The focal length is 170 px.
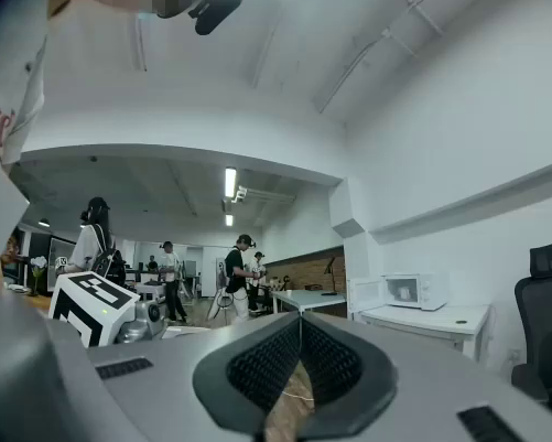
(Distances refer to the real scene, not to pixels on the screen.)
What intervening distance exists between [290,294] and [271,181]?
8.297ft

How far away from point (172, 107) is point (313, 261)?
3072 mm

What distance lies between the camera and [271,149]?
1649 mm

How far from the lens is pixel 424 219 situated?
3.572ft

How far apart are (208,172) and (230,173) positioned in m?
1.16

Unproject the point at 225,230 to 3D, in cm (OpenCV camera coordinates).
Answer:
(-199.2, 37.5, 653.9)

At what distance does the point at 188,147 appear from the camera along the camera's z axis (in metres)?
1.41

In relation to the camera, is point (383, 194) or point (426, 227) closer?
point (426, 227)

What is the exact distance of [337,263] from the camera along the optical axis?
7.569ft

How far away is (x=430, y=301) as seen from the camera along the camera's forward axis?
692 millimetres

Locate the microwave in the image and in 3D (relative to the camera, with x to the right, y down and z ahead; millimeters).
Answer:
(417, 291), at (977, 497, 851)

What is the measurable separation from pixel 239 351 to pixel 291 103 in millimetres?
2474

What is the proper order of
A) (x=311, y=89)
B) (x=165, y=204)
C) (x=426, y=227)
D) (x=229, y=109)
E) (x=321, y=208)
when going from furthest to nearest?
(x=165, y=204)
(x=321, y=208)
(x=311, y=89)
(x=229, y=109)
(x=426, y=227)

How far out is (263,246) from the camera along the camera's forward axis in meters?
6.49

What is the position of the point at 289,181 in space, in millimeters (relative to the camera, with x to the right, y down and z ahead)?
(284, -893, 3693)

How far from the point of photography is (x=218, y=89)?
1.67 metres

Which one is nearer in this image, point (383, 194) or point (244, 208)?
point (383, 194)

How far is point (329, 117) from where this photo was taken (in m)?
2.09
